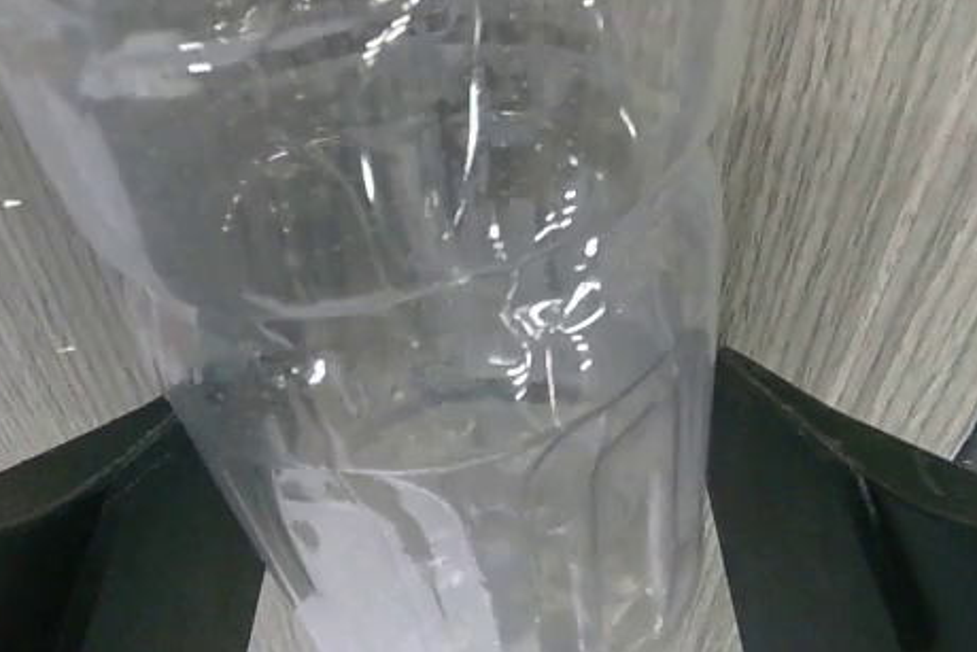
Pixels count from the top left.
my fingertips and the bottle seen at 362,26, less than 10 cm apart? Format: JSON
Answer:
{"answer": true}
